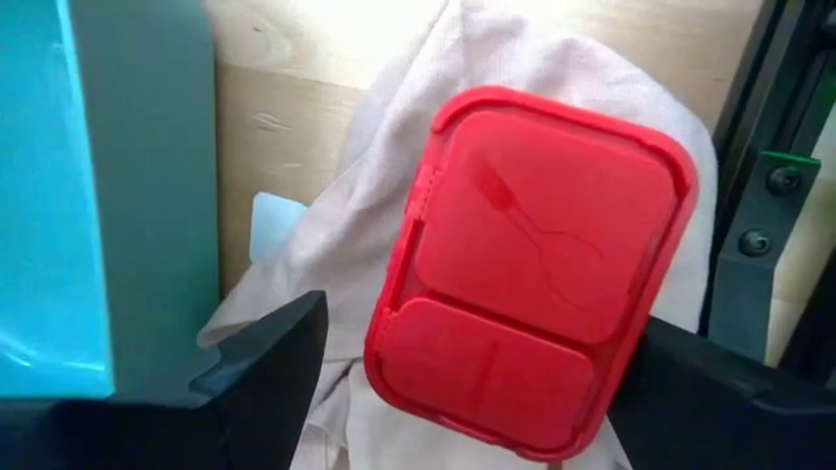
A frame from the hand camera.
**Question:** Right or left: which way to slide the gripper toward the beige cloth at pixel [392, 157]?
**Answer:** Left.

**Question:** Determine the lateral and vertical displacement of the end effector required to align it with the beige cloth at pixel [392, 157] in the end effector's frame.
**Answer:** Left: 2.0 cm and up: 2.9 cm.

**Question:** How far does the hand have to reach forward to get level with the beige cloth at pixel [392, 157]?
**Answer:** ~5.7 cm.

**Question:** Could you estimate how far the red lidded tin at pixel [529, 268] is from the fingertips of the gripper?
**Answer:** ~3.5 cm.

